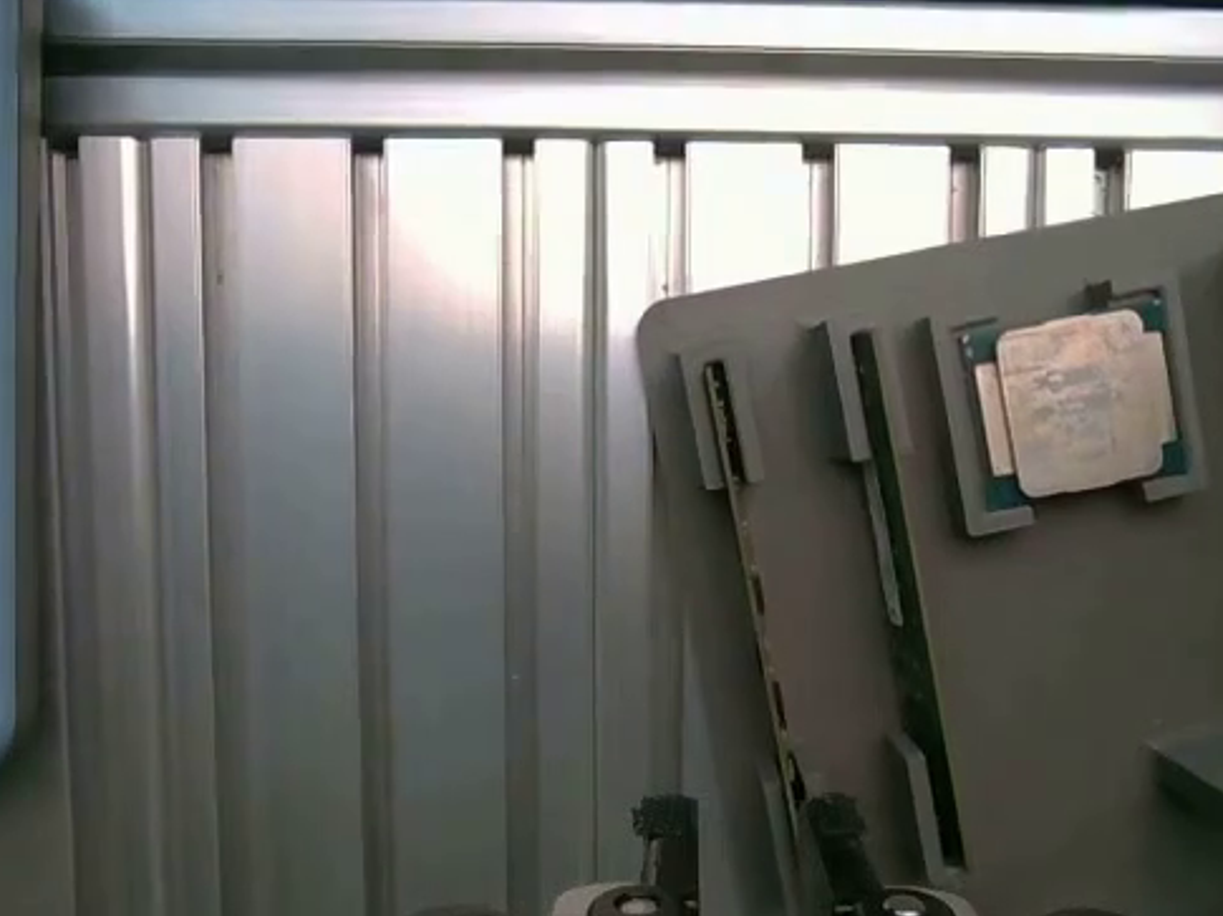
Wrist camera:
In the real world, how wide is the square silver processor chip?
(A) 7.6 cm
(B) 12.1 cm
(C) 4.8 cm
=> (C)
